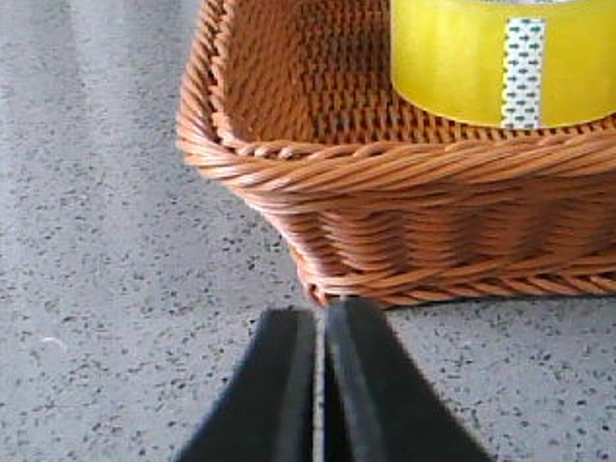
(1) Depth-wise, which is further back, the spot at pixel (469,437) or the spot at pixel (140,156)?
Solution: The spot at pixel (140,156)
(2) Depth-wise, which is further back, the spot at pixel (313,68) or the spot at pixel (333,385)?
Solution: The spot at pixel (313,68)
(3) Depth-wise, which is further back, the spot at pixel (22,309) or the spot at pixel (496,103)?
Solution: The spot at pixel (496,103)
